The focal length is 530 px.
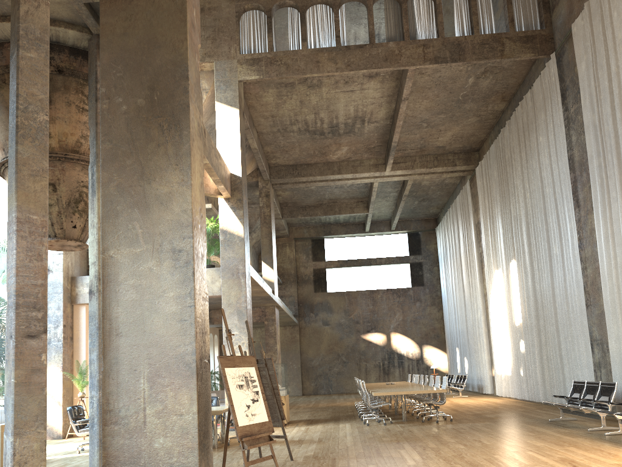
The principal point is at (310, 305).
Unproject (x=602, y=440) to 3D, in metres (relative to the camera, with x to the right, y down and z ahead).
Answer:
(4.55, 2.10, 8.34)

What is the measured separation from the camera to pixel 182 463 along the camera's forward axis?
584 centimetres

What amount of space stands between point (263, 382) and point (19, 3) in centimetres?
552

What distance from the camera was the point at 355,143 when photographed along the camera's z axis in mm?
19288

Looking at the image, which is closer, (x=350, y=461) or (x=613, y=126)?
(x=350, y=461)

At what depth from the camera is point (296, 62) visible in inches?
537

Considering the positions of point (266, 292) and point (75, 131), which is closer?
point (75, 131)

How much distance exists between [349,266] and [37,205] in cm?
2486

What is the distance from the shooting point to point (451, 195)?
25.7 meters

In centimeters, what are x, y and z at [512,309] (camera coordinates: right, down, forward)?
(647, 11, 1710)

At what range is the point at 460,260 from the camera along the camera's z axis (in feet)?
78.1

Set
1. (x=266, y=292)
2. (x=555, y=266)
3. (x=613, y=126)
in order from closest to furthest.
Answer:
(x=613, y=126), (x=555, y=266), (x=266, y=292)

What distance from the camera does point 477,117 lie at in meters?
17.7

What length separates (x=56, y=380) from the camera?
513 inches

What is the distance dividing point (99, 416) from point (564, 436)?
24.2 feet

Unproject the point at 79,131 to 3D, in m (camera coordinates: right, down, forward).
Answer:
(-3.67, -2.76, 8.46)

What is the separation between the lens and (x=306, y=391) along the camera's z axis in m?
29.3

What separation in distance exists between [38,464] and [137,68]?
461 centimetres

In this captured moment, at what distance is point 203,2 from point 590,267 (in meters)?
11.7

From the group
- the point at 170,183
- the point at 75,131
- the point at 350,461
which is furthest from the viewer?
the point at 75,131

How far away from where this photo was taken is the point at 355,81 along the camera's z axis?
49.6 ft

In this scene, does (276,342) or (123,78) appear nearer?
(123,78)

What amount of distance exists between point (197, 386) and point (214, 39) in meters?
11.2
